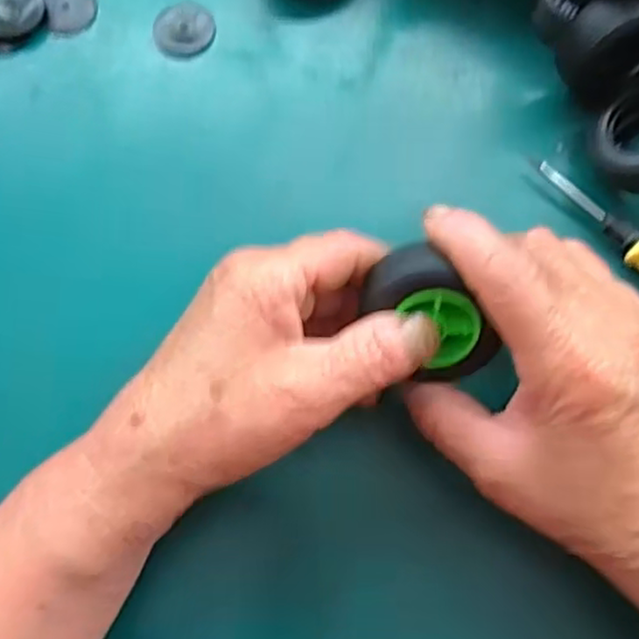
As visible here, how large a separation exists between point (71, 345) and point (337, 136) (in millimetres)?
150

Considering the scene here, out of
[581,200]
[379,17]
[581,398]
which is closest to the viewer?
[581,398]

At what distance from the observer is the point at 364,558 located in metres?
0.283

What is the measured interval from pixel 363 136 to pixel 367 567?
0.183 metres

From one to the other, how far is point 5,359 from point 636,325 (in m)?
0.248

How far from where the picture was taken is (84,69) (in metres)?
0.324

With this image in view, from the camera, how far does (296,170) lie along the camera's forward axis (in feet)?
1.030

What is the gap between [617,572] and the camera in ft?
0.733

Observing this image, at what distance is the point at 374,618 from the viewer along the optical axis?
10.86 inches

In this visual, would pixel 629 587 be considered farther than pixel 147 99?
No

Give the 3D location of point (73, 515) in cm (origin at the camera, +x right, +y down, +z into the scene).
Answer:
(-7.3, 5.8, 21.2)

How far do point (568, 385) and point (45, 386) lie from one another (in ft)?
0.702

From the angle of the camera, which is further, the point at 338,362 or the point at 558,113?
the point at 558,113

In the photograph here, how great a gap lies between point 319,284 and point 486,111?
0.142m

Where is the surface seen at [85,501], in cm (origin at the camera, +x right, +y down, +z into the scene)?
(-7.0, 5.4, 21.2)

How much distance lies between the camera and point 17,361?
30.4cm

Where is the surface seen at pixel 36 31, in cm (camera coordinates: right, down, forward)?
(-13.6, -13.9, 32.9)

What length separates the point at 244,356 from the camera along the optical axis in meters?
0.213

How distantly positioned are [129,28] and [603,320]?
25.0 centimetres

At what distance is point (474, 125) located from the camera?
31.8cm

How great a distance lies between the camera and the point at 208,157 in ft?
1.025

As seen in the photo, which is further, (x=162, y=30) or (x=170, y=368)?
(x=162, y=30)

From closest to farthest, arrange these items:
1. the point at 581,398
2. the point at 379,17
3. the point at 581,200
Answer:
the point at 581,398 < the point at 581,200 < the point at 379,17
